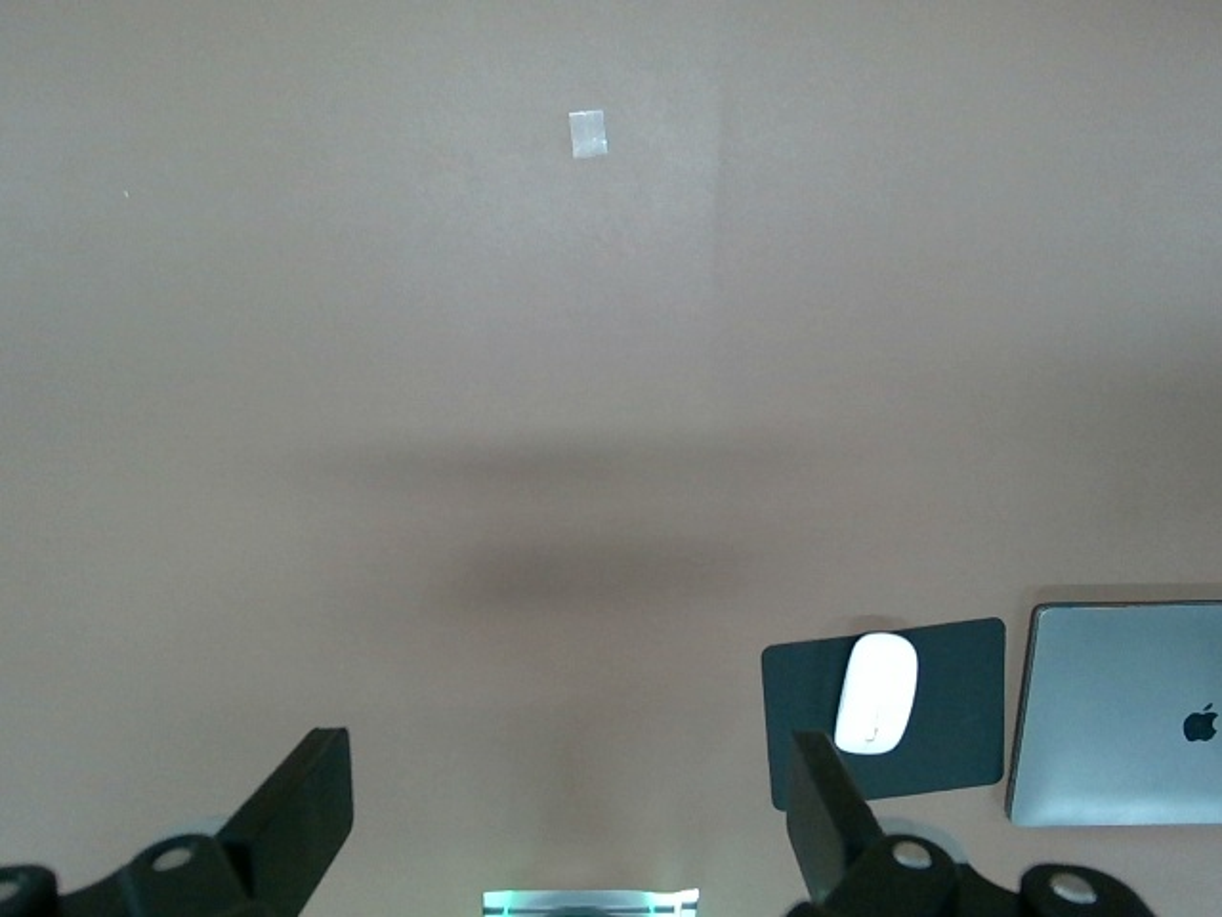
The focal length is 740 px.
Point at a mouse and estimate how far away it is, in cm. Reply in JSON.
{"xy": [875, 694], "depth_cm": 61.2}
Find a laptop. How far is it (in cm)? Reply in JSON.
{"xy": [1117, 713], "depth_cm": 63.0}
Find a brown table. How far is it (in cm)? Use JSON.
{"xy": [380, 381], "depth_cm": 55.5}
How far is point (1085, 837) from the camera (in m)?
0.67
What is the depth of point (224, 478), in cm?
57.0
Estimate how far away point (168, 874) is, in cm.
10.0
